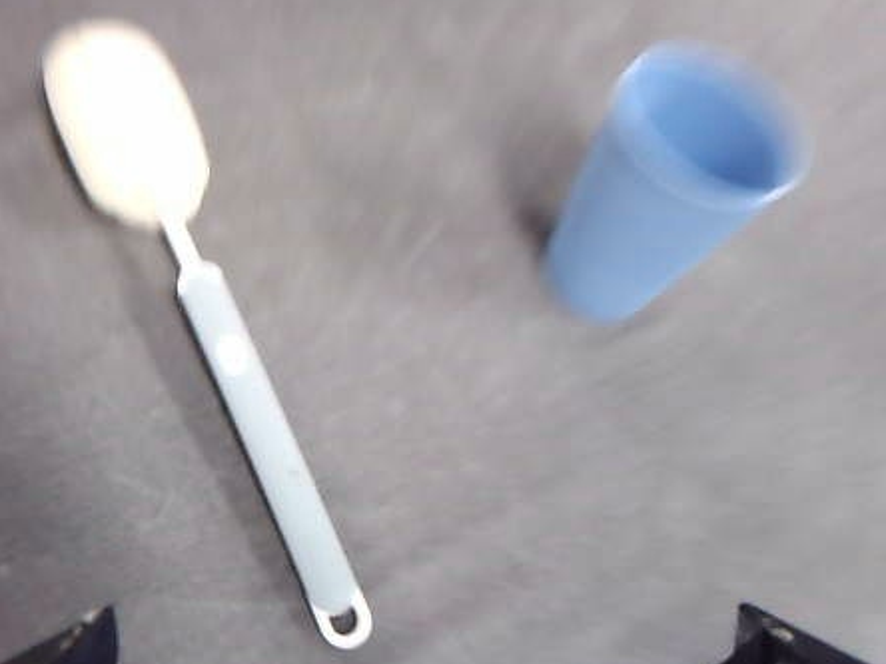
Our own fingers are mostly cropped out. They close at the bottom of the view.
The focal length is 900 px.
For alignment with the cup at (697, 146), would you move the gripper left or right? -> Right
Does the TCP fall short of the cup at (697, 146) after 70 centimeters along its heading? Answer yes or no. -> No
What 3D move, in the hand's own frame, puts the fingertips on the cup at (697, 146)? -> Right: 12.3 centimeters, then up: 5.9 centimeters, then forward: 32.1 centimeters
